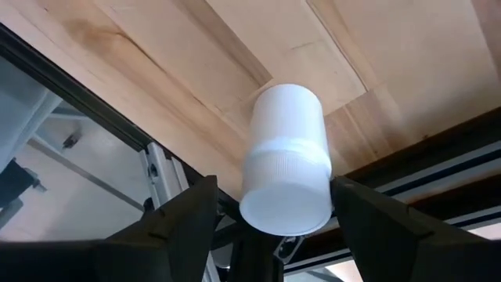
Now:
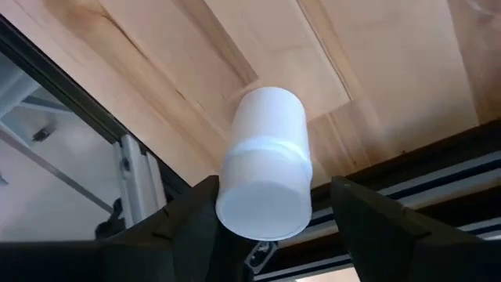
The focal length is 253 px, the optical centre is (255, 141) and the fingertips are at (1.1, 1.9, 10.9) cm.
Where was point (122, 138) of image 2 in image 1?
[148, 146]
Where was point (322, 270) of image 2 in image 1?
[349, 257]
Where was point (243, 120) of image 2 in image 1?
[260, 121]
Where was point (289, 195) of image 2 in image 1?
[307, 193]
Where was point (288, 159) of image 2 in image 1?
[306, 157]
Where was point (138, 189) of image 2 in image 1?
[167, 190]
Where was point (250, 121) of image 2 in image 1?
[266, 122]
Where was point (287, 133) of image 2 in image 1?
[304, 132]
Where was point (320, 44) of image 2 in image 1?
[331, 38]
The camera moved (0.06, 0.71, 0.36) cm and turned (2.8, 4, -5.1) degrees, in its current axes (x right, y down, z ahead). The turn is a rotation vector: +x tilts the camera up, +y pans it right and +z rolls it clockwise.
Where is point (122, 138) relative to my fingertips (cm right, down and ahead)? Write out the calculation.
Same point in image 1: (148, 146)
Lens distortion: small
Without the rotation = (148, 146) rotated by (-2.8, -4, 5.1) degrees = (126, 148)
Disparity in y = 148 - 138 = 10 px
Pixels from centre = 148 - 141 = 7 px
Depth = (focal length × move down - pixels from centre × move ahead) / disparity = (253 × 0.71 - 7 × 0.36) / 10 = (179.63 - 2.52) / 10 = 177.11 / 10 = 17.7 cm
Right of the camera = (x - centre x) × depth / focal length = (122 - 255) × 17.7 / 253 = -9.3 cm
Down from the camera = (y - centre y) × depth / focal length = (138 - 141) × 17.7 / 253 = -0.2 cm
Offset = (right, down, depth) - fingertips = (-9.3, -0.2, 17.7) - (1.1, 1.9, 10.9) = (-10.4, -2.1, 6.8) cm
Between the fingers? no
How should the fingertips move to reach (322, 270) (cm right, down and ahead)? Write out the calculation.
Same point in image 1: (349, 257)
Lens distortion: small
Without the rotation = (349, 257) rotated by (-2.8, -4, 5.1) degrees = (320, 277)
Disparity in y = 277 - 270 = 7 px, too small to triangulate
Depth ≈ 21.7 cm
Right of the camera ≈ 5.9 cm
Down from the camera ≈ 11.2 cm
Offset = (right, down, depth) - fingertips = (5.9, 11.2, 21.7) - (1.1, 1.9, 10.9) = (4.8, 9.3, 10.8) cm
Between the fingers? no
